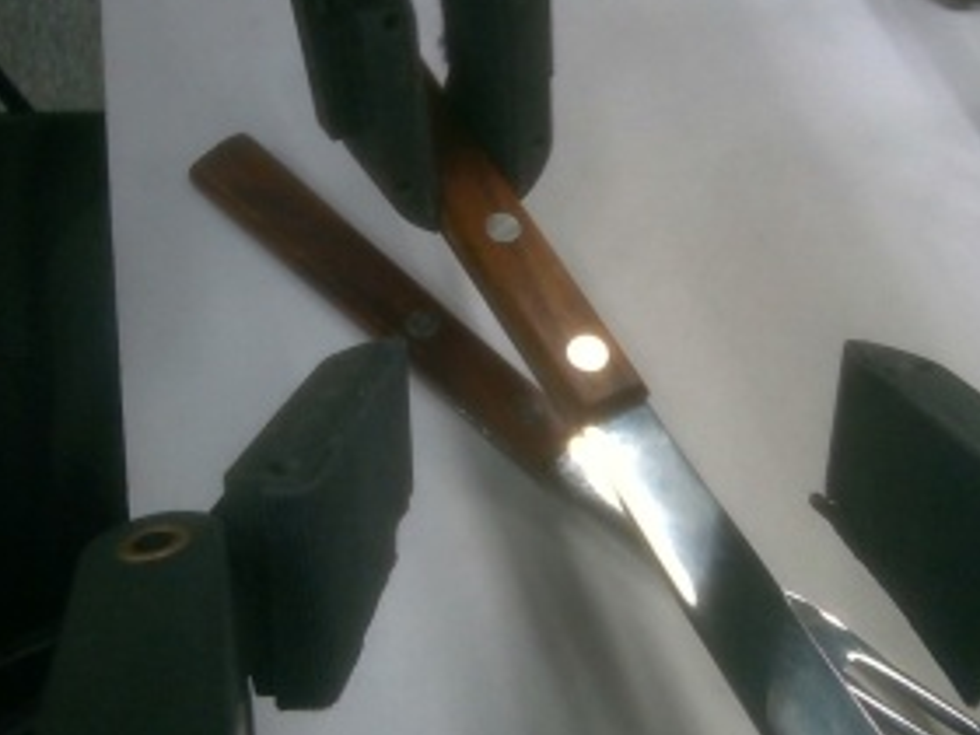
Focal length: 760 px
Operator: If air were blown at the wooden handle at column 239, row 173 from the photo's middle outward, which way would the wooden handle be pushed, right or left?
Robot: left
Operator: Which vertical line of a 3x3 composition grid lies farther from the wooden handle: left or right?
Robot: right
